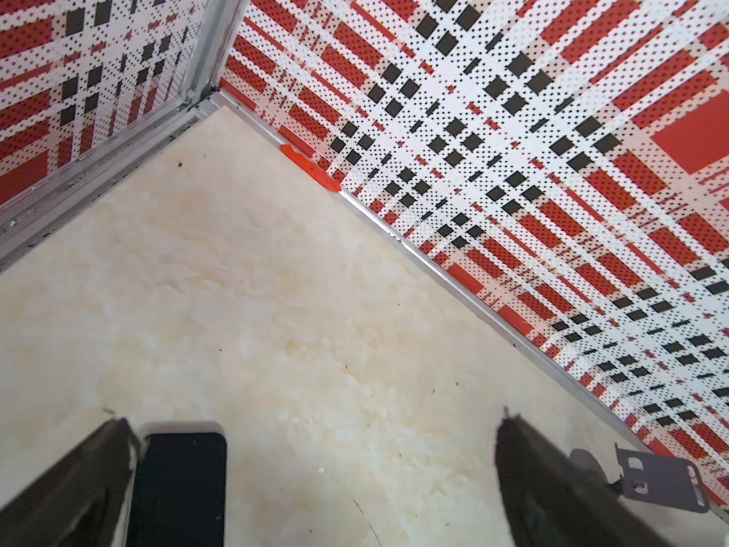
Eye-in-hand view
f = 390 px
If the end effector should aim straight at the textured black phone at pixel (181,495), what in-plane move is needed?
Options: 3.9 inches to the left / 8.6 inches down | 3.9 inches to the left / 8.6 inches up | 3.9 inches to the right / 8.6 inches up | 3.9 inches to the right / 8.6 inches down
3.9 inches to the left / 8.6 inches down
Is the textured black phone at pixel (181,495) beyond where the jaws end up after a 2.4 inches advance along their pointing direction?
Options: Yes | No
Yes
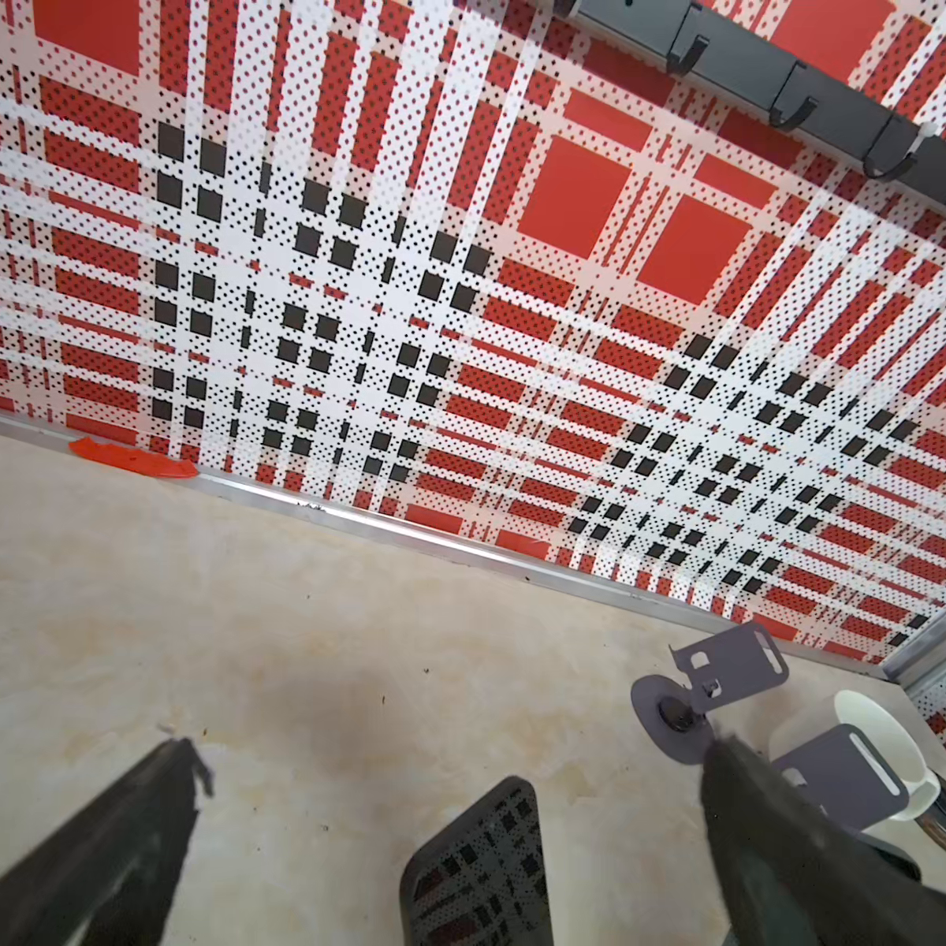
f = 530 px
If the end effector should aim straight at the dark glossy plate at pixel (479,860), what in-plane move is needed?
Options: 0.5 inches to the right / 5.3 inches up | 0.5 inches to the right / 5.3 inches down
0.5 inches to the right / 5.3 inches down
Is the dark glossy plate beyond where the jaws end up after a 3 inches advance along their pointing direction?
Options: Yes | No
No
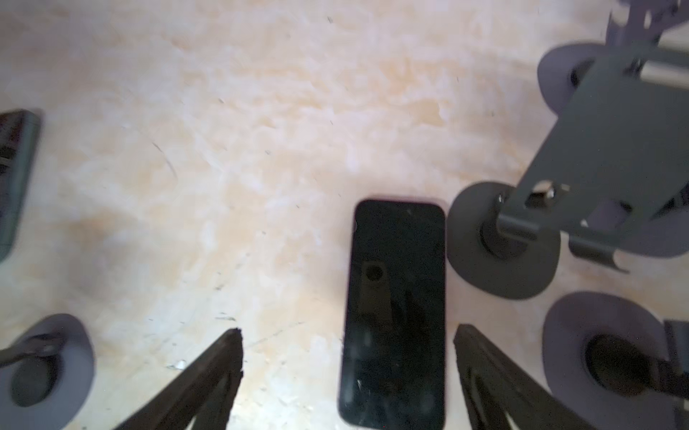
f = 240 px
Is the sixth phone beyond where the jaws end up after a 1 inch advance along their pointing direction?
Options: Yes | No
Yes
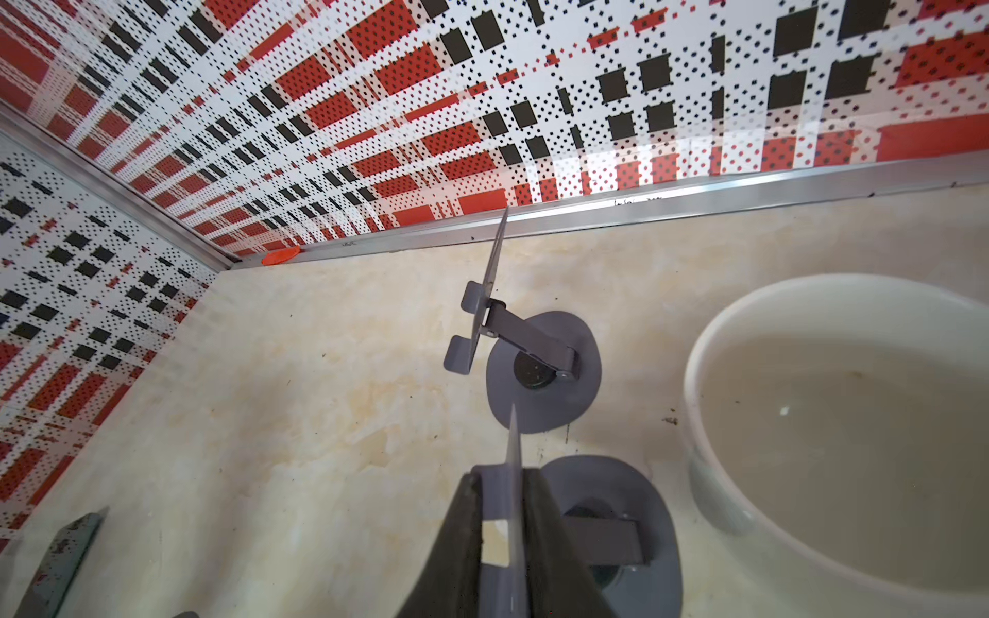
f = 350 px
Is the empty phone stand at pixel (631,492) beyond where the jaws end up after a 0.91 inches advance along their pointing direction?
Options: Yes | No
Yes
